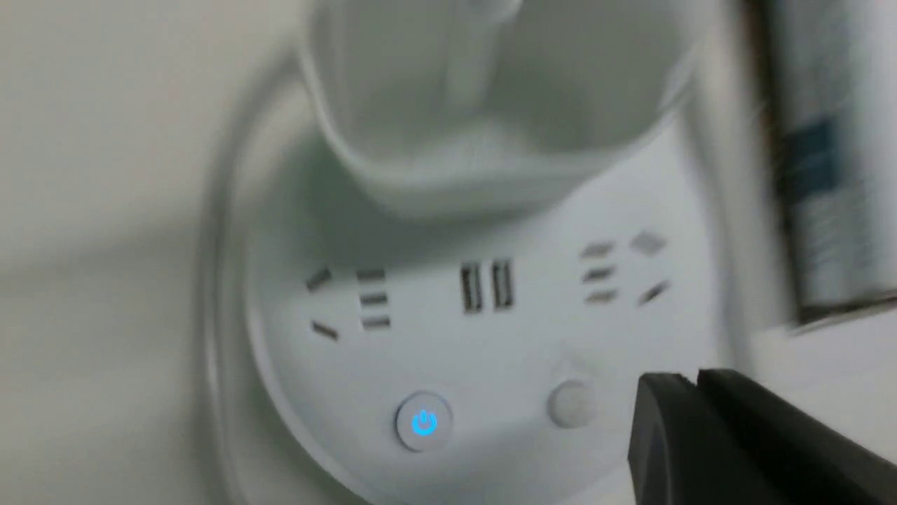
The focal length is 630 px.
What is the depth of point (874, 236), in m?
0.188
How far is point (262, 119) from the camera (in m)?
0.215
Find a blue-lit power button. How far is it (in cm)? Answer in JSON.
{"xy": [423, 423], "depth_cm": 18.1}
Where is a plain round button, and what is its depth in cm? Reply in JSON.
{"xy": [570, 405], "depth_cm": 18.6}
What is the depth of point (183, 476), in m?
0.213
